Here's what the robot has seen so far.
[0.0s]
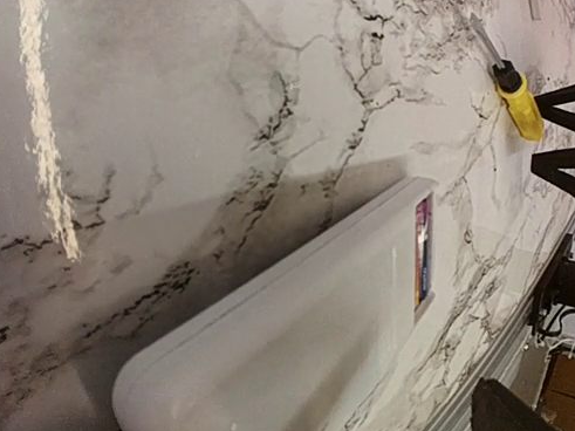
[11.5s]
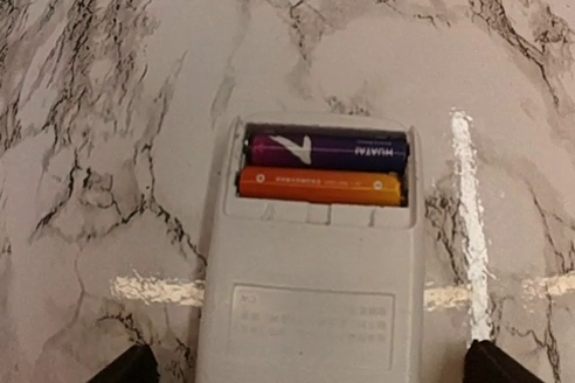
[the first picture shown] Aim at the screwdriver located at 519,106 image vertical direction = up
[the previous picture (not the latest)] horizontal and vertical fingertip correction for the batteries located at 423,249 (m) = right by 0.03, then up by 0.01
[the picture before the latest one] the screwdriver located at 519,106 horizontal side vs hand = right
